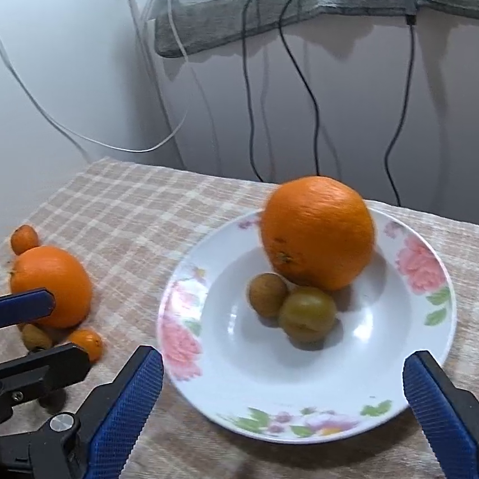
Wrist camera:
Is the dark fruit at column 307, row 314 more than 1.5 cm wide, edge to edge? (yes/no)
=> Yes
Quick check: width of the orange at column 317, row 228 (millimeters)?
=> ~70 mm
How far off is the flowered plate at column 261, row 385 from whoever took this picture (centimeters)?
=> ~18.8 cm
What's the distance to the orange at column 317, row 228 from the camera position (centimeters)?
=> ~18.9 cm
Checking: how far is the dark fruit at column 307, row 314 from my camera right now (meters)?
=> ~0.192 m
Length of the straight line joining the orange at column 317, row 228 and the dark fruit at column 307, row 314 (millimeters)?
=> ~48 mm
